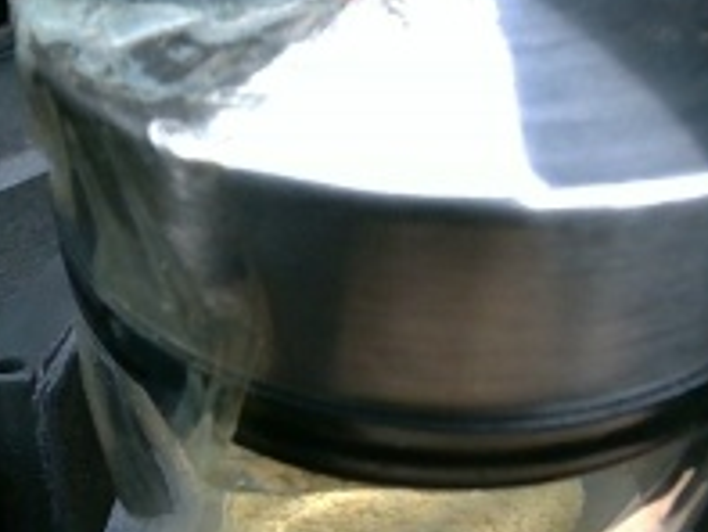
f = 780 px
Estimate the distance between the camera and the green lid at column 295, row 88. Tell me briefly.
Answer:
I don't see any green lid in this image.
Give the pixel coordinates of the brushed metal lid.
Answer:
column 454, row 195
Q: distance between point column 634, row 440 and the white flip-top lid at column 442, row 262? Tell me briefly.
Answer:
I can't see the white flip-top lid here.
